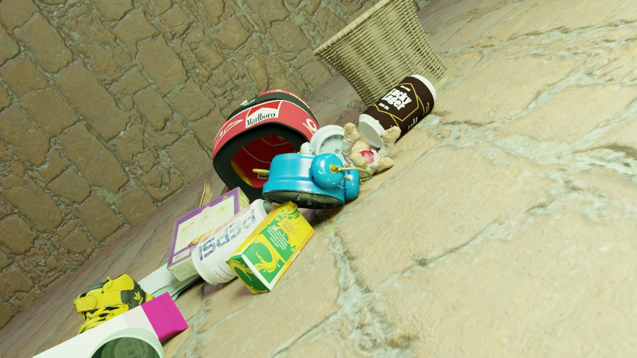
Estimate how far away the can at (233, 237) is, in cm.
69.4
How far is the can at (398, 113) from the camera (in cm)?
77.0
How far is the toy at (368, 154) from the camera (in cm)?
70.1
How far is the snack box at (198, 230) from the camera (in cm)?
81.6
